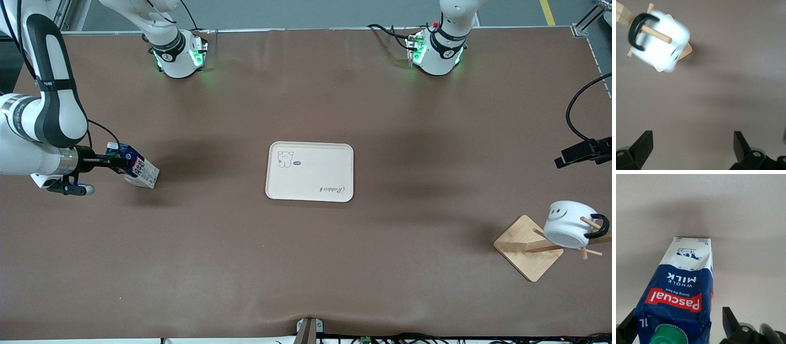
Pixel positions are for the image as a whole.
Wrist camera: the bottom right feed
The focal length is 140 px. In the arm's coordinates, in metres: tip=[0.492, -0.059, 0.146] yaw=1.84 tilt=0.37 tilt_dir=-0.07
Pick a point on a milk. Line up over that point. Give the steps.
Milk: pixel (680, 298)
Going straight down, the gripper lands at: (694, 256)
Offset right in the picture ≈ 0.002 m
Offset up in the picture ≈ 0.035 m (measured in the arm's xy plane; from this camera angle, the point appears below the landing spot)
Picture right, in the arm's axes = (cos(yaw), sin(yaw)) = (cos(1.84), sin(1.84)) = (-0.266, 0.964)
Picture up, in the arm's axes = (-sin(yaw), cos(yaw)) = (-0.964, -0.266)
Move = offset right * picture right + offset up * picture up = 0.002 * (-0.266, 0.964) + 0.035 * (-0.964, -0.266) = (-0.034, -0.007) m
New position = tip + move = (0.492, -0.059) + (-0.034, -0.007) = (0.458, -0.066) m
Distance to move = sqrt((-0.034)^2 + (-0.007)^2) = 0.035 m
Lined up already (within 0.02 m)? 0.035 >= 0.02, so no
